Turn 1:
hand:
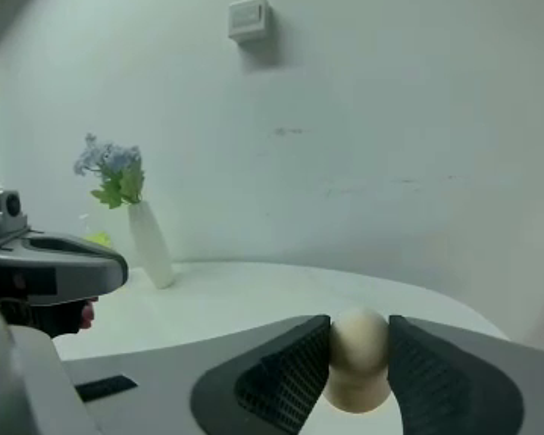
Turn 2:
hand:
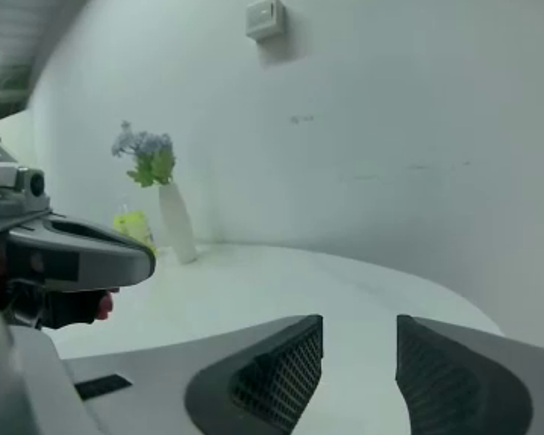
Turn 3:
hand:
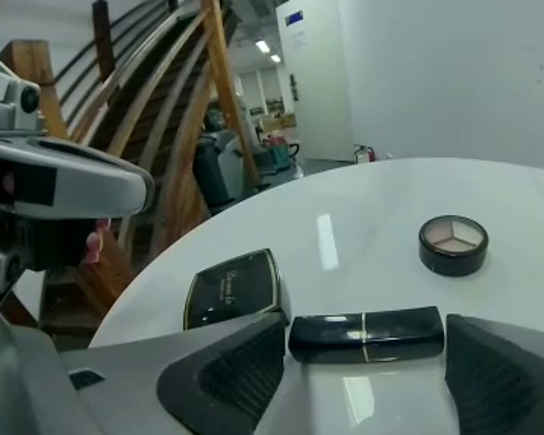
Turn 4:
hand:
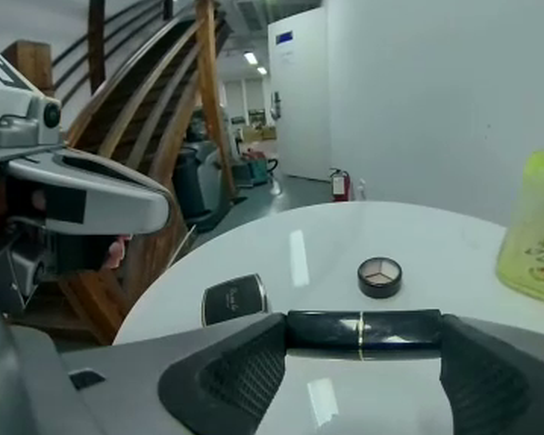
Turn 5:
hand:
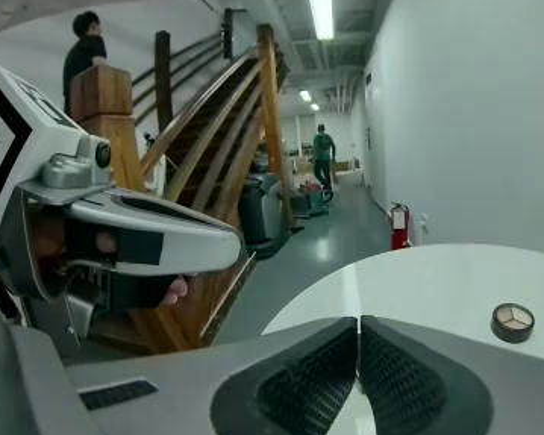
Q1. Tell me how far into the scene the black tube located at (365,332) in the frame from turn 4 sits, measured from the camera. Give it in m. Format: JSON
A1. {"value_m": 0.089}

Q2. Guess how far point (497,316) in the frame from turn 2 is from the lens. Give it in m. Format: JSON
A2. {"value_m": 0.388}

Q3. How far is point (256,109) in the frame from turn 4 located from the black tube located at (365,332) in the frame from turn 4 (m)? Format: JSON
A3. {"value_m": 4.370}

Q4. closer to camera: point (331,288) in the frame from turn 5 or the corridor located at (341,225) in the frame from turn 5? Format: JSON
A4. {"value": "point (331,288) in the frame from turn 5"}

